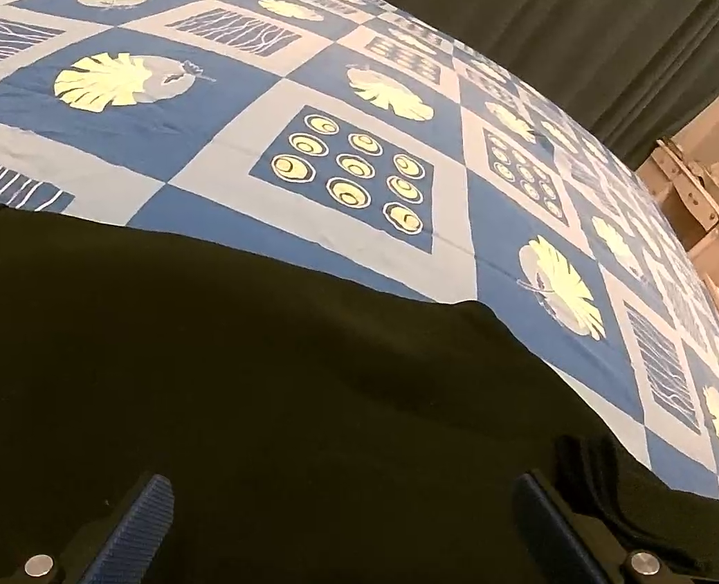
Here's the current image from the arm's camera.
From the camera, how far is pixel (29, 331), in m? 0.119
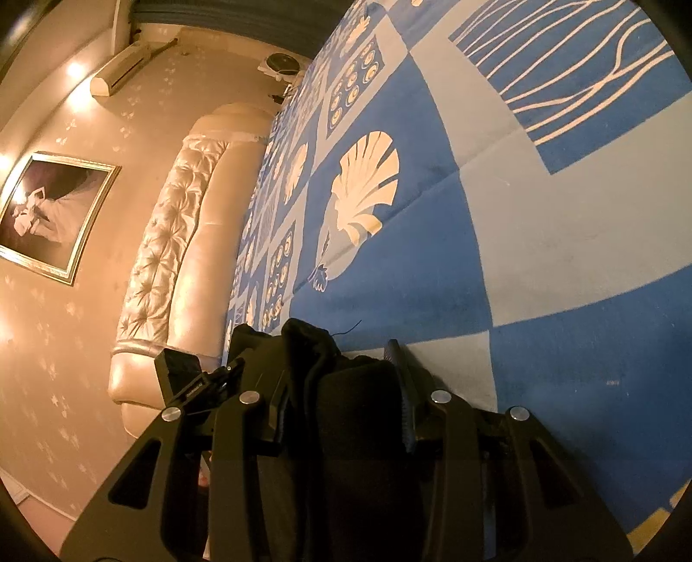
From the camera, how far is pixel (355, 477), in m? 0.072
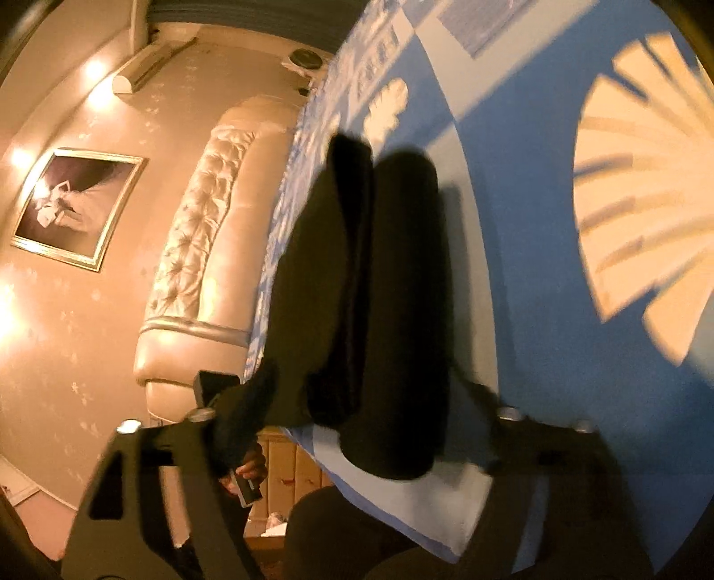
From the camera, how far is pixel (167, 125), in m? 1.446
